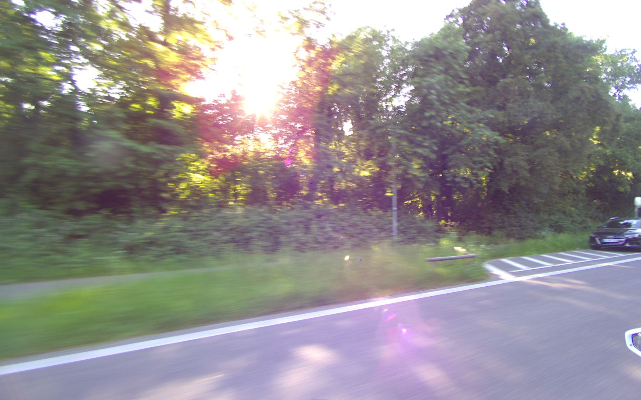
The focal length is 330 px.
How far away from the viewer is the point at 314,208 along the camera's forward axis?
15.0 metres

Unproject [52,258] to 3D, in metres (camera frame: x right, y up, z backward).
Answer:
(-7.56, -1.52, -9.19)

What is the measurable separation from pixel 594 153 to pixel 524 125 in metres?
10.4

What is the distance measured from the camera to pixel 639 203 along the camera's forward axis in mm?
18850

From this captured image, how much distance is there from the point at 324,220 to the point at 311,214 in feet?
2.90

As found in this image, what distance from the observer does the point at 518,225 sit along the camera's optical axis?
20.8m

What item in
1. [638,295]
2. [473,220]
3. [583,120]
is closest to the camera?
[638,295]

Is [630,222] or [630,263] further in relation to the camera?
[630,222]

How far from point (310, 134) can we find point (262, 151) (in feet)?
10.1

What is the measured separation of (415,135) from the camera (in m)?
15.5

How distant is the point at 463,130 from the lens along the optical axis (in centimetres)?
1874

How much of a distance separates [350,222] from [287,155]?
4.92 m

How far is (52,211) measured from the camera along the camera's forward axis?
418 inches

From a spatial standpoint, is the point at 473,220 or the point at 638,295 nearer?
the point at 638,295

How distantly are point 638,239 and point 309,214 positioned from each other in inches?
557

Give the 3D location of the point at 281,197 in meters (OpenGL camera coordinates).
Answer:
(-2.37, 0.25, -18.73)

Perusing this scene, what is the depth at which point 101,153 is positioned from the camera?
36.5 ft

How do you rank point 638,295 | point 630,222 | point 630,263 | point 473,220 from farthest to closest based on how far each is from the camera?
point 473,220, point 630,222, point 630,263, point 638,295

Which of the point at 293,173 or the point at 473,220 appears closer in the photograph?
the point at 293,173

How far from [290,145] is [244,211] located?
481 cm

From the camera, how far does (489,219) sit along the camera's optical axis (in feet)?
67.9

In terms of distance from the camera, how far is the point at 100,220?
37.3 ft

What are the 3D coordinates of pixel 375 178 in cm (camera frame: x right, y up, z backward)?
(308, 135, -1945)
